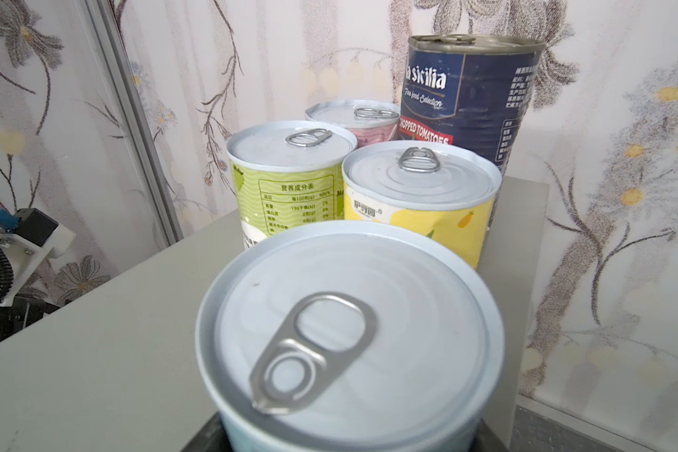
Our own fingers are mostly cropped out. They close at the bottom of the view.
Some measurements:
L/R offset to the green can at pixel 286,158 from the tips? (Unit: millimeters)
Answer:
29mm to the left.
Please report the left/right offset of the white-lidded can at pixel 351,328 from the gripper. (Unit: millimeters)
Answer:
3mm to the right.
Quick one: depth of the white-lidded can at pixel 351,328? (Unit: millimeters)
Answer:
Roughly 75mm.
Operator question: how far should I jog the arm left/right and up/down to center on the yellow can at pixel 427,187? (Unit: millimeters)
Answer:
40mm to the right and 45mm up.
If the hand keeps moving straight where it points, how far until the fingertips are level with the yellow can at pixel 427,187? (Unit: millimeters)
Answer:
Roughly 79mm.
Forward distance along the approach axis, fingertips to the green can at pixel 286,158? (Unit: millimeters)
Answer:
Roughly 114mm.
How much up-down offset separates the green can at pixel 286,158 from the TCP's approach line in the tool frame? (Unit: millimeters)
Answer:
50mm up.
